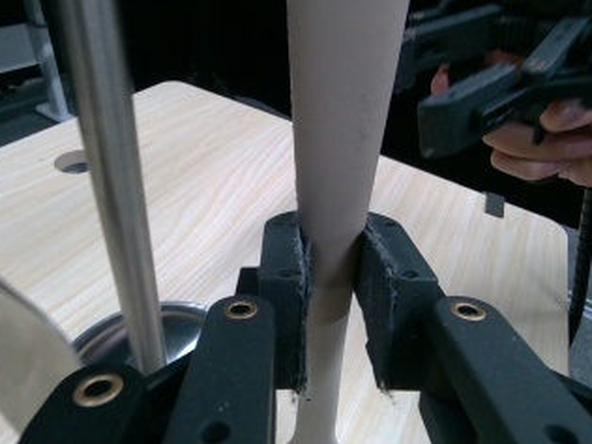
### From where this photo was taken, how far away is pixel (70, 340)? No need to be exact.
29 centimeters

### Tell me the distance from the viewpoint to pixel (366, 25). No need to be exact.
6 centimeters

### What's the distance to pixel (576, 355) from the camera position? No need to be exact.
118 centimeters

